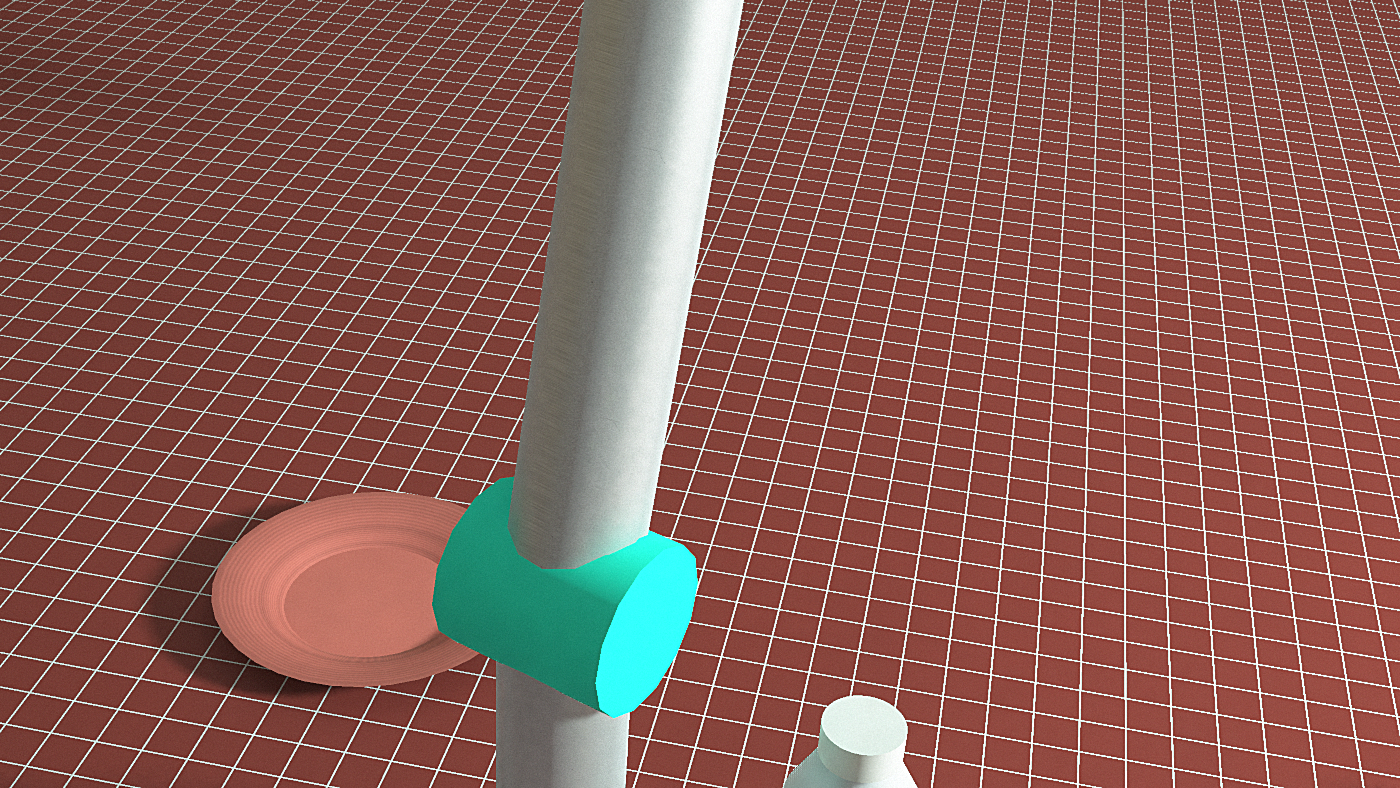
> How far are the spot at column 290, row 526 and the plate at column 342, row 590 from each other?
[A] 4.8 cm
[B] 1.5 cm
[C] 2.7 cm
A
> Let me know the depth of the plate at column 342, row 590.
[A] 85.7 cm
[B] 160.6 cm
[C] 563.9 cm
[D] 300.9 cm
A
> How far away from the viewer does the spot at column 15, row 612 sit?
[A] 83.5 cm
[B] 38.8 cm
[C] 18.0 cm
A
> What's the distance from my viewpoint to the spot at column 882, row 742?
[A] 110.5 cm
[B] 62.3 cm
B
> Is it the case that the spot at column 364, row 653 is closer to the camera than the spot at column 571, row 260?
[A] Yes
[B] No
B
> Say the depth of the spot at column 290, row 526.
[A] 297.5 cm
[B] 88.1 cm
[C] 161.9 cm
B
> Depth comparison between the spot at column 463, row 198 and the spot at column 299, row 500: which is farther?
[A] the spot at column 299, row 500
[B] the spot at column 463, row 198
B
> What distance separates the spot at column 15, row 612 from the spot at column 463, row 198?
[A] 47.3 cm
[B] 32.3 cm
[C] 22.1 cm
A
